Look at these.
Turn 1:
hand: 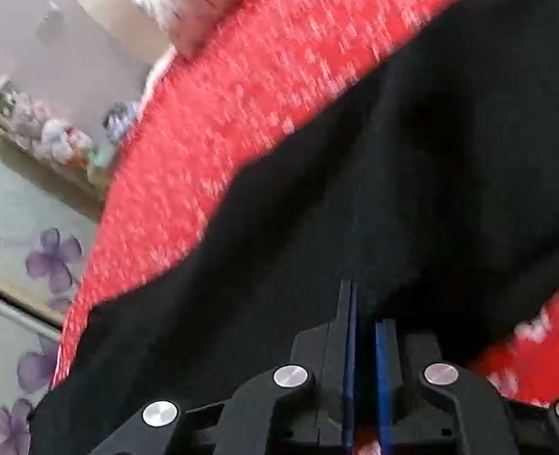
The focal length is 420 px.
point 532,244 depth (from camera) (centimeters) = 11
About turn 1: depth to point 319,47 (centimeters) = 38
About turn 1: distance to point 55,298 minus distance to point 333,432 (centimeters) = 170
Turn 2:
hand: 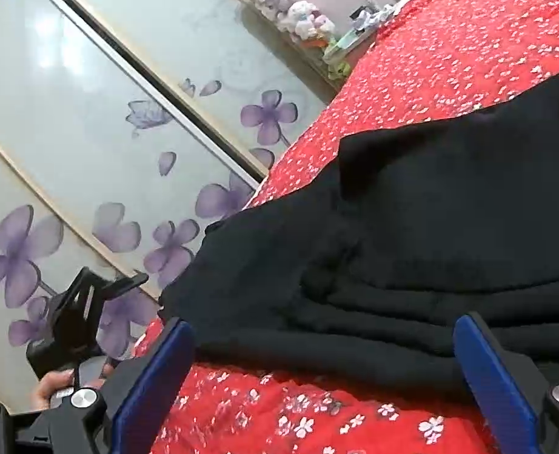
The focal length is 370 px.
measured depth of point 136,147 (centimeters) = 159
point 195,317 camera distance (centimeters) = 37
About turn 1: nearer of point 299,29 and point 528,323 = point 528,323
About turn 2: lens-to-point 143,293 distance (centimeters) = 149
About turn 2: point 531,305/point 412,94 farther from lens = point 412,94
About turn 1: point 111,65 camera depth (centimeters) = 182
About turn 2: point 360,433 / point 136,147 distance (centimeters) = 167
